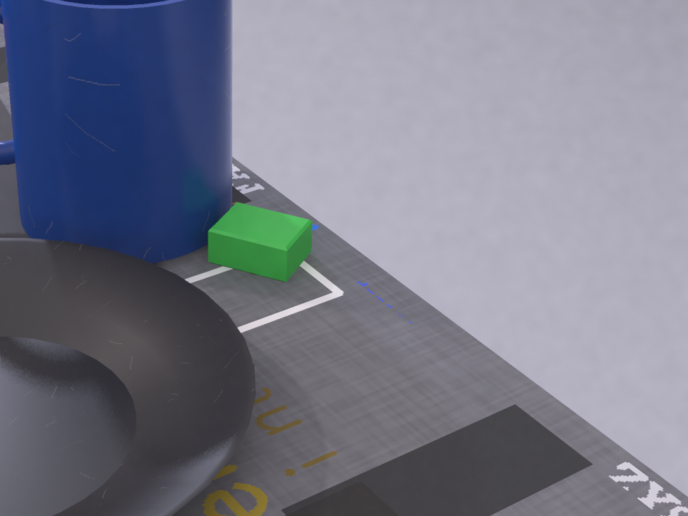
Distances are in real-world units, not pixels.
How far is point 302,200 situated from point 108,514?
6.145 ft

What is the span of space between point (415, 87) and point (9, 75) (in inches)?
84.36

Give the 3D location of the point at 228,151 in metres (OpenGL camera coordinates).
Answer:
(-0.047, 0.044, -0.602)

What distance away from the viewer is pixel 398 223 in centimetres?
226.6

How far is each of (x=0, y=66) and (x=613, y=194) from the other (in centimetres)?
173.9

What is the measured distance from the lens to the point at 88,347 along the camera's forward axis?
1.752ft

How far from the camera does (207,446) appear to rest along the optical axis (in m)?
0.47

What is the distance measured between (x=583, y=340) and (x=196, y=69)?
152.2 centimetres

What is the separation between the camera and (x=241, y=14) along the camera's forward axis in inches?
115.70

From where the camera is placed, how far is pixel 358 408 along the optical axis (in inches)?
20.41

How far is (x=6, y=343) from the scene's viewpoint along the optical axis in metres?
0.54

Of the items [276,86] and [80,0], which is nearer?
[80,0]

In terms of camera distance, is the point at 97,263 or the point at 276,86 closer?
the point at 97,263

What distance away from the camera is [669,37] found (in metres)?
2.93

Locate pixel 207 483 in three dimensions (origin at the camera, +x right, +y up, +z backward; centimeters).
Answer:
(-4.2, -6.9, -44.8)

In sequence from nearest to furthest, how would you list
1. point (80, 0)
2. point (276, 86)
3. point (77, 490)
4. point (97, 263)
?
1. point (77, 490)
2. point (97, 263)
3. point (80, 0)
4. point (276, 86)

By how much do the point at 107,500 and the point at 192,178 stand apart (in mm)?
163

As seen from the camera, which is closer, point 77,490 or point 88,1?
point 77,490

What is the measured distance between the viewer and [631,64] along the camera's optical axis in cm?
281.2

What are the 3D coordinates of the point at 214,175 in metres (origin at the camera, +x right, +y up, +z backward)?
(-0.052, 0.033, -0.592)

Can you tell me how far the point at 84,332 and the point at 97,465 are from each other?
0.07 meters

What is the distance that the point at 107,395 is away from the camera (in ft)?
1.68

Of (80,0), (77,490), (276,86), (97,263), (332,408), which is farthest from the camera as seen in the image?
(276,86)
